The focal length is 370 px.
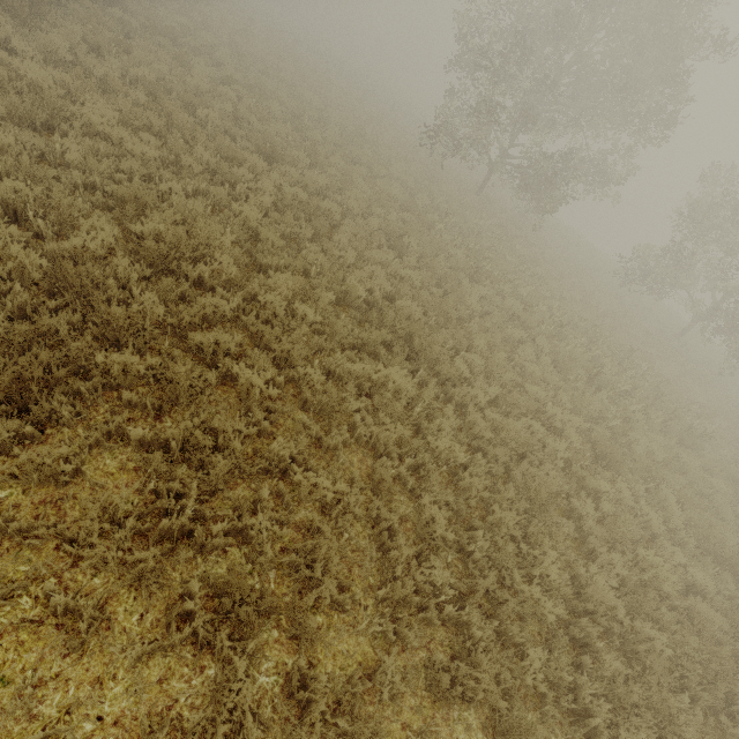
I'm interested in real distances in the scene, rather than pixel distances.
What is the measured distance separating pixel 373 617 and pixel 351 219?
9512mm

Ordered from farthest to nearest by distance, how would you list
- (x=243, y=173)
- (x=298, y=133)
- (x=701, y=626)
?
(x=298, y=133) → (x=243, y=173) → (x=701, y=626)

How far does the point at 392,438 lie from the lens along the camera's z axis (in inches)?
215

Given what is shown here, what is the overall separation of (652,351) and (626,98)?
450 inches

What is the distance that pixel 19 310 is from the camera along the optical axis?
167 inches

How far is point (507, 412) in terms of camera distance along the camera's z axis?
773cm

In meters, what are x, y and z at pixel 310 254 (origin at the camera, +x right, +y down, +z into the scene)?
(-1.26, -2.44, 7.84)

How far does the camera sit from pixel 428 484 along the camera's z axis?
5.31 meters

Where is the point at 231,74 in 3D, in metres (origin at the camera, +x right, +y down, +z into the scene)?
(-4.92, -10.51, 13.16)

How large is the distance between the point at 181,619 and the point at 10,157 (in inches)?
271

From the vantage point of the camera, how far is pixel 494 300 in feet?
37.9

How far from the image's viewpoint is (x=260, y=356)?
17.7 feet

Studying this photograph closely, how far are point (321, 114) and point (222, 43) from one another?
20.1 ft

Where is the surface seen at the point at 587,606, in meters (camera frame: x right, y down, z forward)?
(2.91, 3.18, 4.95)

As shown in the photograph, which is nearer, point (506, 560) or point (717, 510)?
point (506, 560)

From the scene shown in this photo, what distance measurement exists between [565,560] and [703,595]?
327 cm

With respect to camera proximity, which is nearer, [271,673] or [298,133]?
[271,673]

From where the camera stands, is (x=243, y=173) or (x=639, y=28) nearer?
(x=243, y=173)

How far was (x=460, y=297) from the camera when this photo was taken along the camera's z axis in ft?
33.7

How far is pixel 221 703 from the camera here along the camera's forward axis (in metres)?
2.76

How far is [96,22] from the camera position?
10.3 meters

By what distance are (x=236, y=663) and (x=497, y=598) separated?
3.30 m

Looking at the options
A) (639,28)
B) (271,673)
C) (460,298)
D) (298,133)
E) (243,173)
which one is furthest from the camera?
(639,28)
